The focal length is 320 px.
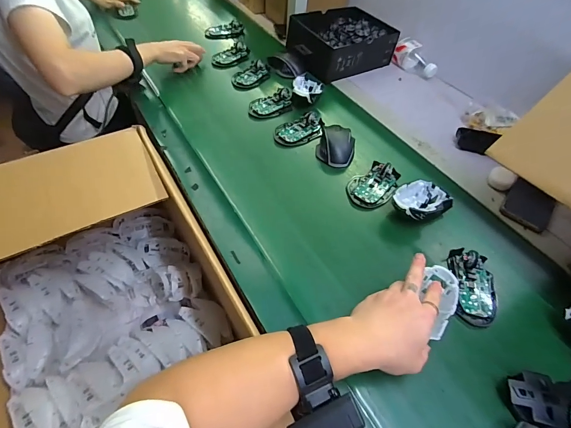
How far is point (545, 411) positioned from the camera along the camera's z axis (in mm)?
360

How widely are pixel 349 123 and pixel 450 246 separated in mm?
346

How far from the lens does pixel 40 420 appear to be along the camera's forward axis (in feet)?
1.59

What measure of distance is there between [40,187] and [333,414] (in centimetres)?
56.4

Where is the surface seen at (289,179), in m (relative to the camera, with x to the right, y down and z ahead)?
(0.007, -0.064, 0.593)

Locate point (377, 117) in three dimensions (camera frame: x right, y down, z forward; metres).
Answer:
(0.211, -0.221, 0.735)

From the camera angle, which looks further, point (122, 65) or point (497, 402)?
point (122, 65)

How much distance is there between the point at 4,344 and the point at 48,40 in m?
0.52

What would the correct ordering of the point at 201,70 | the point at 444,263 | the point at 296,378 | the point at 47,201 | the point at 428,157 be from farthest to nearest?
the point at 201,70 > the point at 428,157 > the point at 47,201 > the point at 444,263 > the point at 296,378

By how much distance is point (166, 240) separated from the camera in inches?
27.97

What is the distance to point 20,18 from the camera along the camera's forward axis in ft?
1.80

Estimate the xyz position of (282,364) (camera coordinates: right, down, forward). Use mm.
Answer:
(-3, 144, 308)

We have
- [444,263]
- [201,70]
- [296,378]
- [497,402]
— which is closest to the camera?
[296,378]

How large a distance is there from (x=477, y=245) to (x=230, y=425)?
1.469 ft

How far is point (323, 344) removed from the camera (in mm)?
319

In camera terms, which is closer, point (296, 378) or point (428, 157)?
point (296, 378)

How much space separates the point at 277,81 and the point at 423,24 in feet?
1.46

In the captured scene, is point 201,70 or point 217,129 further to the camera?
point 201,70

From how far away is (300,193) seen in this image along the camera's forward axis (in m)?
0.57

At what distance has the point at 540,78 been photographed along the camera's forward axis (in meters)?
0.63

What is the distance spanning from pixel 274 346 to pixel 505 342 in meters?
0.32

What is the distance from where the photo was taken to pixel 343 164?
614 millimetres

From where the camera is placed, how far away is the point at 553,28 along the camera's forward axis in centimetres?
59.6
